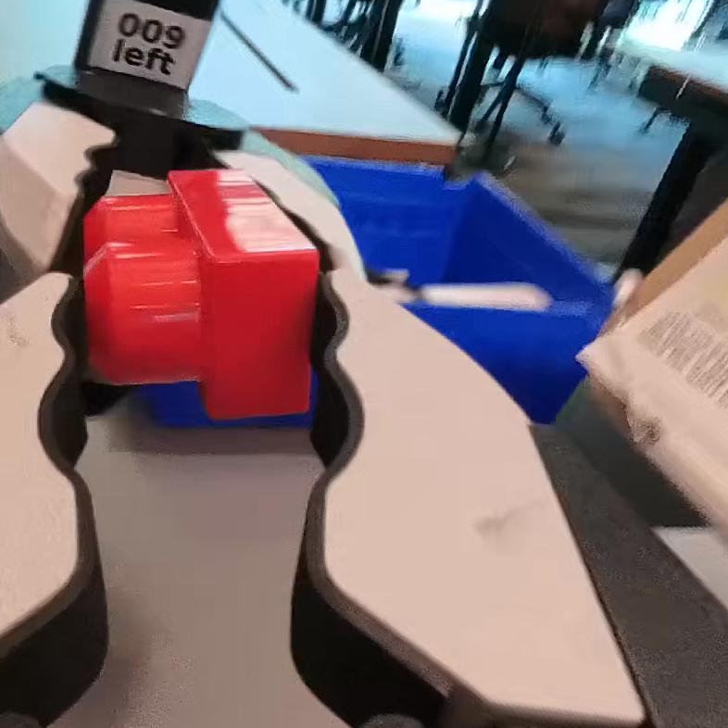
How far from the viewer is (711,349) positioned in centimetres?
37.5

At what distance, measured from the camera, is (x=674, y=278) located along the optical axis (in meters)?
0.405

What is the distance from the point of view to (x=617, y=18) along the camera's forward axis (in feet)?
15.996

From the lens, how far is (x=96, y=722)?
0.927 ft

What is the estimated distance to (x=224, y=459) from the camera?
42.6cm

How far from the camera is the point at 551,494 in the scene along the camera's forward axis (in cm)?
9.0

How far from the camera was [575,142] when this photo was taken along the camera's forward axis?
416.2cm

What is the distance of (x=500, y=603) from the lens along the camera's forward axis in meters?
0.077

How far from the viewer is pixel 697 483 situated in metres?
0.348
